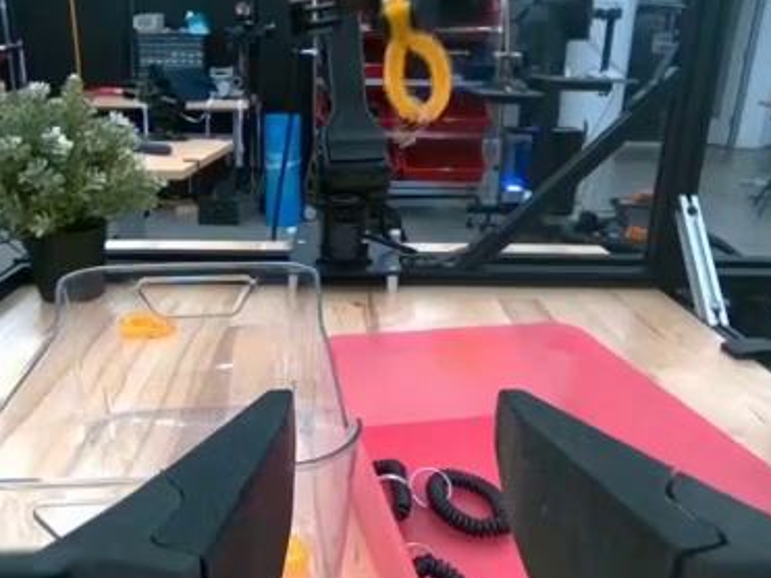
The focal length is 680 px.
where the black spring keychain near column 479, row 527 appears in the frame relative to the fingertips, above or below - Below
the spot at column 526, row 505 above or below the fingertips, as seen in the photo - Below
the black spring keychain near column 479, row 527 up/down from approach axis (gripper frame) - Down 7 in
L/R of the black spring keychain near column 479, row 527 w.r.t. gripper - Right
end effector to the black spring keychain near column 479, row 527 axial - 8 in
